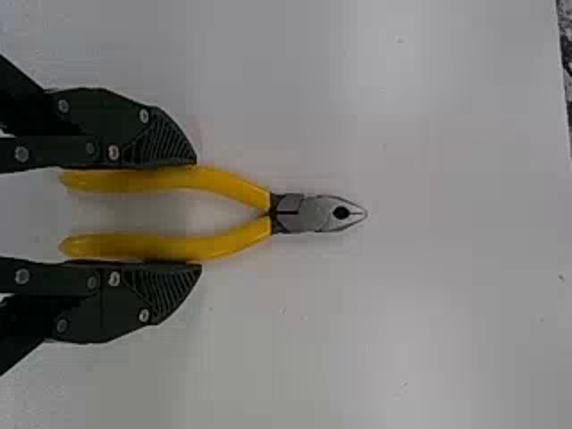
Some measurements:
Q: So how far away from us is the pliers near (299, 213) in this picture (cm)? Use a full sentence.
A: The camera is separated from the pliers near (299, 213) by 22.7 centimeters.
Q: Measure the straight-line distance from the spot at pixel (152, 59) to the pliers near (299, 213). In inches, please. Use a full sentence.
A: distance from the spot at pixel (152, 59) to the pliers near (299, 213) is roughly 4.4 inches
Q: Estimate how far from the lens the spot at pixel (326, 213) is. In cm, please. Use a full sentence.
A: The range from the camera to the spot at pixel (326, 213) is 23.0 centimeters.
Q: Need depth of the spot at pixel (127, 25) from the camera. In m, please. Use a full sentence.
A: The depth of the spot at pixel (127, 25) is 0.199 meters.
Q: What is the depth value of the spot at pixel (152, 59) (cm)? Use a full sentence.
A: From the lens, the spot at pixel (152, 59) is about 20.3 centimeters away.
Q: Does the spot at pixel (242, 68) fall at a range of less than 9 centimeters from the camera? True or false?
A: false
